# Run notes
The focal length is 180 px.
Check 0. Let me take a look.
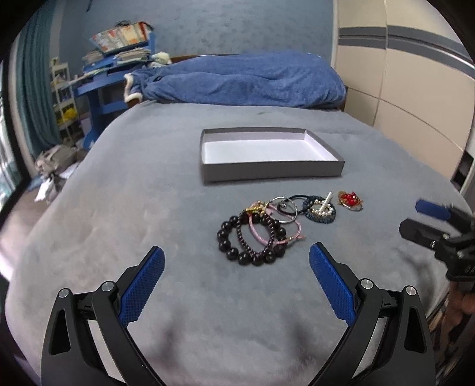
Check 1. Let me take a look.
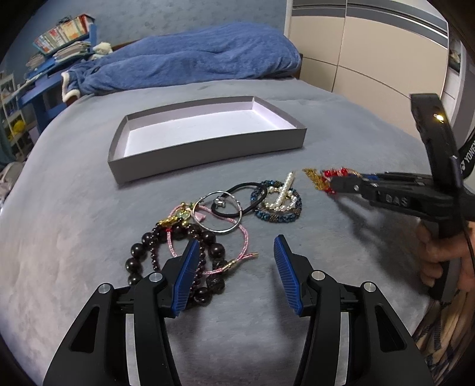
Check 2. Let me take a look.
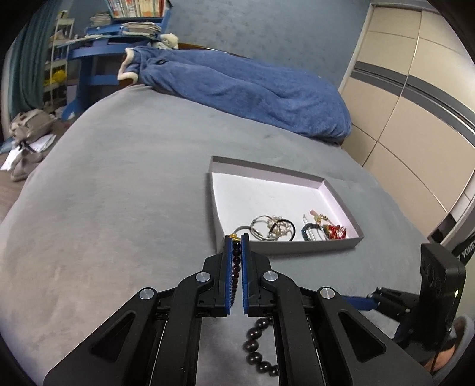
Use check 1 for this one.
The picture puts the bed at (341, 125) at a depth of 40.7 cm.
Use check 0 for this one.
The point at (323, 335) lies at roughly 12.1 cm from the camera.
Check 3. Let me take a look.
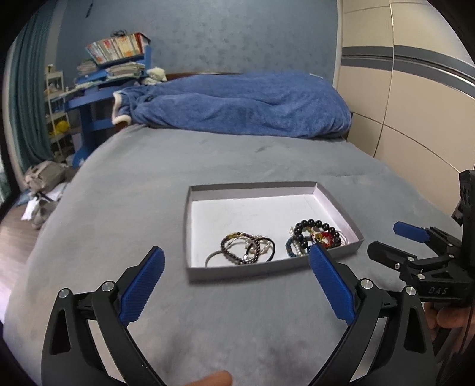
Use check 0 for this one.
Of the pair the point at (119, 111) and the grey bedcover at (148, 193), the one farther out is the point at (119, 111).
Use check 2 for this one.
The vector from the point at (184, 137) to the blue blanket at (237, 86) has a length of 57.9 cm.
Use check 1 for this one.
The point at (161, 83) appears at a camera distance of 74.2 cm.
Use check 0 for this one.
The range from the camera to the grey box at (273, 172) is 31.8 cm.
